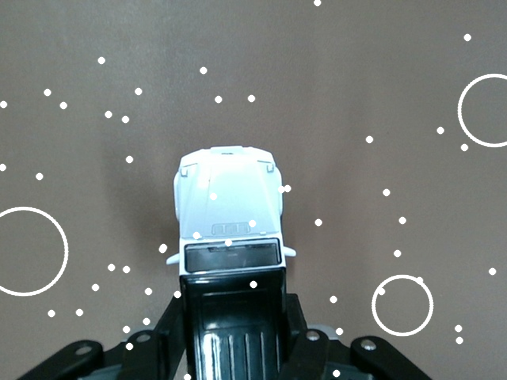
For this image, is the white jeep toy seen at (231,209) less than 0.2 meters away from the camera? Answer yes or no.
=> yes
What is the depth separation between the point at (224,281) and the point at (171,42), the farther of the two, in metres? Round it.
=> 0.03 meters
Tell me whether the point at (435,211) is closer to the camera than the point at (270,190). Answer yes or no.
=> no
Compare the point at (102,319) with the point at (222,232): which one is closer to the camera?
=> the point at (222,232)
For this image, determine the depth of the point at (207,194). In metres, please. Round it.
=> 0.14 meters
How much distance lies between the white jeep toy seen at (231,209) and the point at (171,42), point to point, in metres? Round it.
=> 0.09 meters
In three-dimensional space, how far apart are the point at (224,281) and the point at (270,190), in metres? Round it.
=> 0.05 meters
